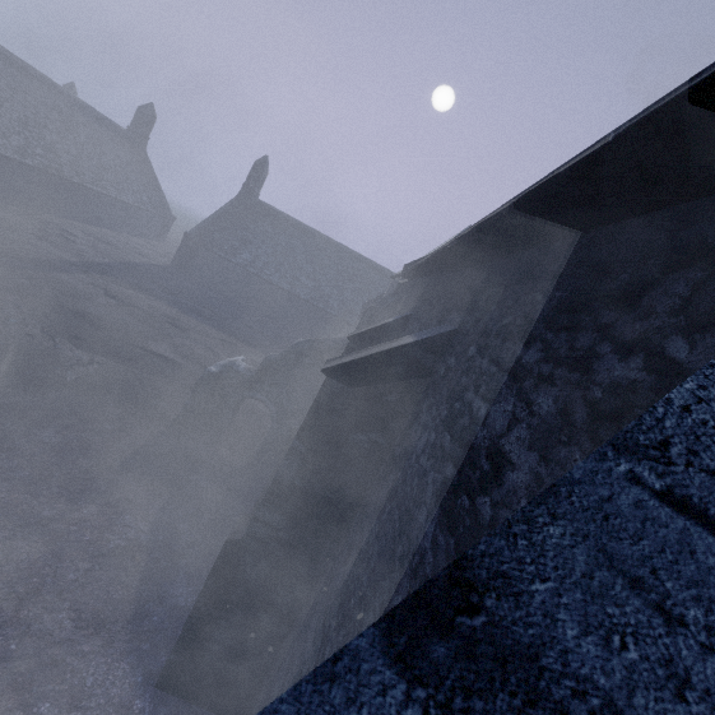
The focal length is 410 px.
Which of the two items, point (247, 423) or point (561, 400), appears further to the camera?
point (247, 423)

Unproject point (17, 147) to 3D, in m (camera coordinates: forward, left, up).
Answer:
(26.93, 22.11, 13.73)

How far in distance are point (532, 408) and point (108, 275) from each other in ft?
85.2

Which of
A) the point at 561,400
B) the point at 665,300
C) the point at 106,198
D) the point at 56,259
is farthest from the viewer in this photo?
the point at 106,198

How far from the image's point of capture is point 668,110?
50.9 inches

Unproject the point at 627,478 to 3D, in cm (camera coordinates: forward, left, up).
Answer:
(67, -45, -20)

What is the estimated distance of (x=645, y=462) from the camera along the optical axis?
0.69 m

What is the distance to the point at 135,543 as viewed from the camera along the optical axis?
752 centimetres

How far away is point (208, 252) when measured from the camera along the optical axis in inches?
1399

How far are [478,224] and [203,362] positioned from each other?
630 inches

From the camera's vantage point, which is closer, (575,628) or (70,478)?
(575,628)

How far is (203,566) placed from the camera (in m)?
7.76

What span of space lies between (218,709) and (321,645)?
10.1 ft

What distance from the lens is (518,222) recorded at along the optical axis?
3.03m

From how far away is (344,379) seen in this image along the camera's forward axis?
15.8 feet

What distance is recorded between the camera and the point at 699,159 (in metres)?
1.48

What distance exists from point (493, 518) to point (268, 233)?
39.7 meters

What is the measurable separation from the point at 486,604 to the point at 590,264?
95.6 inches

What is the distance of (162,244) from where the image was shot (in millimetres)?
46526

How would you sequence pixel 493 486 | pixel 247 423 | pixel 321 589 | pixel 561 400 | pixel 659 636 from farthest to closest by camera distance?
pixel 247 423 > pixel 321 589 > pixel 493 486 > pixel 561 400 > pixel 659 636

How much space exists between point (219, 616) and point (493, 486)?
4767 mm

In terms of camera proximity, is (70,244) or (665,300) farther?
(70,244)

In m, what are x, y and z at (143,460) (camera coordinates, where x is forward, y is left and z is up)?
(9.74, 4.95, -2.38)
